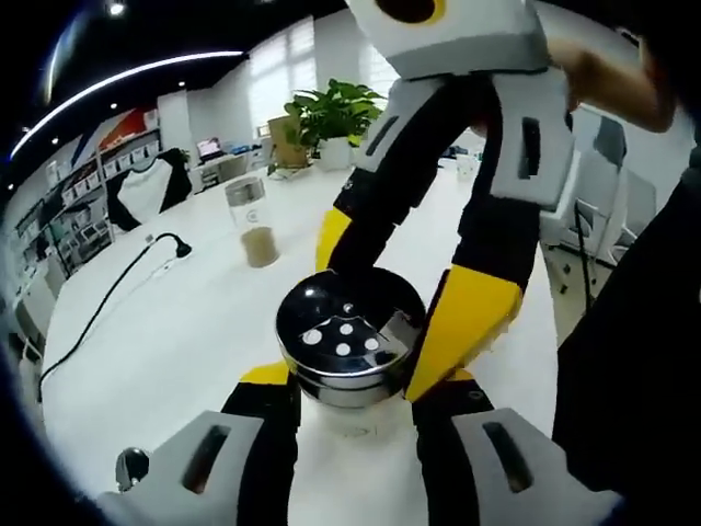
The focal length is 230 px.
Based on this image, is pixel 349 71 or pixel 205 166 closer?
pixel 349 71

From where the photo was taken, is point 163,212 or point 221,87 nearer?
point 163,212

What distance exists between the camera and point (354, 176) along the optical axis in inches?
4.17

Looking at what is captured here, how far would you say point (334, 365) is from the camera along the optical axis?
0.065 m

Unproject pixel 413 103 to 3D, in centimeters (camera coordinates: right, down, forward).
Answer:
(2.6, -7.5, 8.9)

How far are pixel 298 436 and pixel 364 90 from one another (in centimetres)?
93.0

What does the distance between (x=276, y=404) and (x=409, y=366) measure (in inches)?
1.90

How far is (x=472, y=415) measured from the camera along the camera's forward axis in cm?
5.6

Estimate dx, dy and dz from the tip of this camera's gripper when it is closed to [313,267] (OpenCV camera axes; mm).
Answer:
(-59, -42, 190)

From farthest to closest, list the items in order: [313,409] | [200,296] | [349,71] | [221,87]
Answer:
[221,87] → [349,71] → [200,296] → [313,409]

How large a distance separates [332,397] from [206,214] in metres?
0.683

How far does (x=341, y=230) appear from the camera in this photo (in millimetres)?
101

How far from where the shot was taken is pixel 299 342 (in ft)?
0.234

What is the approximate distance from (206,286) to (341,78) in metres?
2.840

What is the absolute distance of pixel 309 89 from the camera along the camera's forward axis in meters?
2.380

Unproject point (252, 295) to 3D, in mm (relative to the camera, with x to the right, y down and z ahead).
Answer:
(-135, 43, 269)

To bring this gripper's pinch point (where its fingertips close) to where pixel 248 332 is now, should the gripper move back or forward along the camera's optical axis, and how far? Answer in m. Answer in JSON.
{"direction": "forward", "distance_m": 0.095}

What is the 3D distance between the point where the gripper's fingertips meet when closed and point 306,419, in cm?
8.3

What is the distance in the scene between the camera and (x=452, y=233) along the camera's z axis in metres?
0.376

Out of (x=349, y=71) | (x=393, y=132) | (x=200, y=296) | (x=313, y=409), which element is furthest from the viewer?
(x=349, y=71)

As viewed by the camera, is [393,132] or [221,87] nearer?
[393,132]

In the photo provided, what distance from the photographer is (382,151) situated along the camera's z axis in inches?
3.76

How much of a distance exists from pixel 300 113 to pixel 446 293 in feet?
3.112

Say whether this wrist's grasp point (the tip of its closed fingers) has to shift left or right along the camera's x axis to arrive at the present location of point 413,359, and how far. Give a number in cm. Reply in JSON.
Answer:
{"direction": "right", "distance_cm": 2.0}

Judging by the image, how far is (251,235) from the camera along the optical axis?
0.293 meters

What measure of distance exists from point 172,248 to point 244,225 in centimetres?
29.4

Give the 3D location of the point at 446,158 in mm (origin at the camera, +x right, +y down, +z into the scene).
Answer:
(462, -541, 1066)
